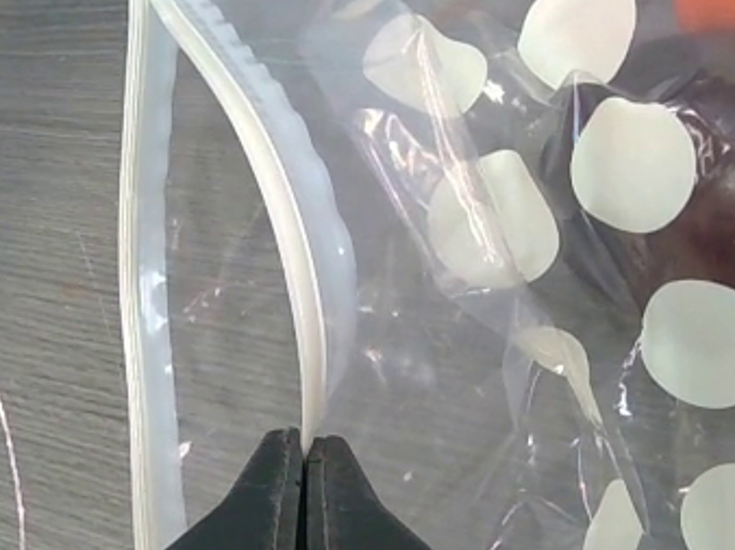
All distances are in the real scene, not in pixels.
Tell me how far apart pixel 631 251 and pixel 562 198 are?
0.070 ft

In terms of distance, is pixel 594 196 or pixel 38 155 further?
pixel 38 155

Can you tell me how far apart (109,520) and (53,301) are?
0.09m

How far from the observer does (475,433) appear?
248mm

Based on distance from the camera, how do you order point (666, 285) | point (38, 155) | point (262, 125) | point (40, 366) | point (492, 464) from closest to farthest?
point (262, 125) < point (666, 285) < point (492, 464) < point (40, 366) < point (38, 155)

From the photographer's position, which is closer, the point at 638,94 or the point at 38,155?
the point at 638,94

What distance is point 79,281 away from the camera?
12.56 inches

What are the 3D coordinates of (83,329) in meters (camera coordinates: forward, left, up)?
(0.311, 0.105, -0.020)

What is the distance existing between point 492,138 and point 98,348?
0.558 feet

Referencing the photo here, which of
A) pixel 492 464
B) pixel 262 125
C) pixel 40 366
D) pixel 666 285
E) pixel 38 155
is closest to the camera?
pixel 262 125

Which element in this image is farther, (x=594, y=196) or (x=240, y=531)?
(x=594, y=196)

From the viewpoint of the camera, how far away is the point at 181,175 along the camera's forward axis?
1.047 ft

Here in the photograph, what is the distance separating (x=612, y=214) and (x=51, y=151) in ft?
0.80

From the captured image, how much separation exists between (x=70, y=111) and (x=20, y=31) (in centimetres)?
5.7

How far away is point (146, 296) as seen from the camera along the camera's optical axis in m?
0.30

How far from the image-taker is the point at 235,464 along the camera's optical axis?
273 mm

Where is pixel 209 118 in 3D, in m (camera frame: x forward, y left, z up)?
(0.324, 0.059, 0.058)

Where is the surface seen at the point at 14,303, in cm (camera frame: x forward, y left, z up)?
(32.6, 13.8, -1.1)

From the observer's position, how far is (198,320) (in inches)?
11.65

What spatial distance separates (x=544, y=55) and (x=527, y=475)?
0.11 metres

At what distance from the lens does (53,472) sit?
29.5 centimetres

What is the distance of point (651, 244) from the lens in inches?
7.13

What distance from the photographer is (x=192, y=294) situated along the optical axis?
0.985 feet
